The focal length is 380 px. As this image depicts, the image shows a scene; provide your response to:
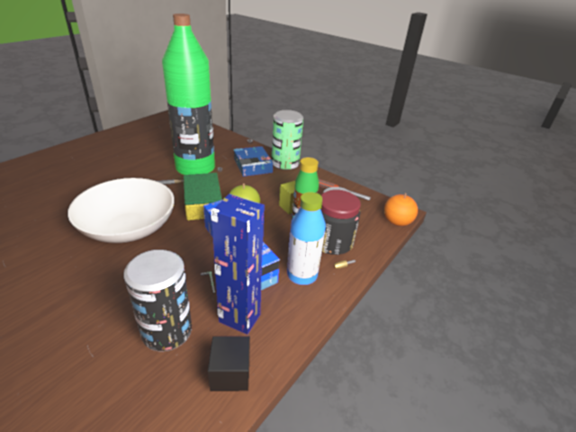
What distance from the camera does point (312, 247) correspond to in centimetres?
54.9

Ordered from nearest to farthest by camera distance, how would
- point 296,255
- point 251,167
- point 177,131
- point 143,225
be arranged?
1. point 296,255
2. point 143,225
3. point 177,131
4. point 251,167

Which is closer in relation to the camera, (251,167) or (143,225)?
(143,225)

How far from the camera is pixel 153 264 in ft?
1.44

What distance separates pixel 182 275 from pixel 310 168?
297mm

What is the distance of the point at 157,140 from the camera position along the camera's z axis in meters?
0.95

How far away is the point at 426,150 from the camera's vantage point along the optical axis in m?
2.50

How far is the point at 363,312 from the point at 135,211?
94.9cm

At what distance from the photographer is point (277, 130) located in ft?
2.71

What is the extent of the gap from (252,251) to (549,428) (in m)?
1.18

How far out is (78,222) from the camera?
0.63 m

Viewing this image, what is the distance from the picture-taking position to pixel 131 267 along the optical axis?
433mm

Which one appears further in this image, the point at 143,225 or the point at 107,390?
the point at 143,225

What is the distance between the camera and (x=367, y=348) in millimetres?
1259

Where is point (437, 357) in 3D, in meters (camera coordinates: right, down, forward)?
(0.498, 0.471, 1.250)

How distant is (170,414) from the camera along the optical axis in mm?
423

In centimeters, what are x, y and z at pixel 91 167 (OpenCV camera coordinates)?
(-43.4, -10.6, 83.0)

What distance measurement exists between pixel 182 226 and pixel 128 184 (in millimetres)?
139

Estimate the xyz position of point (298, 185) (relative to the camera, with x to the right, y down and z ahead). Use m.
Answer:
(0.018, -0.053, 0.659)

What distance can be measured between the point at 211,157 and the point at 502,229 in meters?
1.61

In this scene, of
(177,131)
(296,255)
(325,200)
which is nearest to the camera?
(296,255)

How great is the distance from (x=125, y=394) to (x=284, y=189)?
42.7 cm
